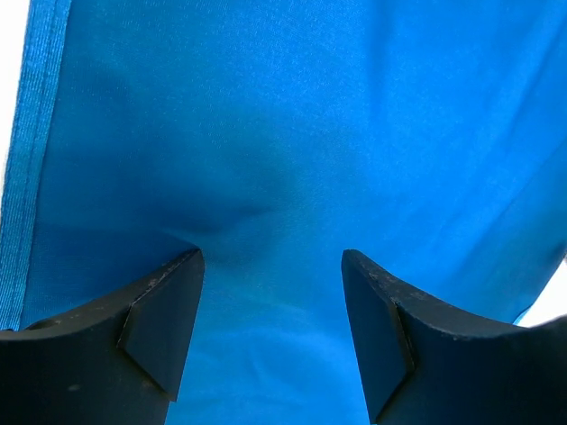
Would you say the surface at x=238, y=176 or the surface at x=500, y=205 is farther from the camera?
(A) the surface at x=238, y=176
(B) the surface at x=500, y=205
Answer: B
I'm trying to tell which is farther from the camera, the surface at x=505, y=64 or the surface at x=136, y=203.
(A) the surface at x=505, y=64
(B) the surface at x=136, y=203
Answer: A
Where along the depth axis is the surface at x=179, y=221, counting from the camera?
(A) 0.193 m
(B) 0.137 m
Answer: B
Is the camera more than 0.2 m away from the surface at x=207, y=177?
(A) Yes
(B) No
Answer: B
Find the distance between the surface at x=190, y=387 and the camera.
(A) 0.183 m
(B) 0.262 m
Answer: A
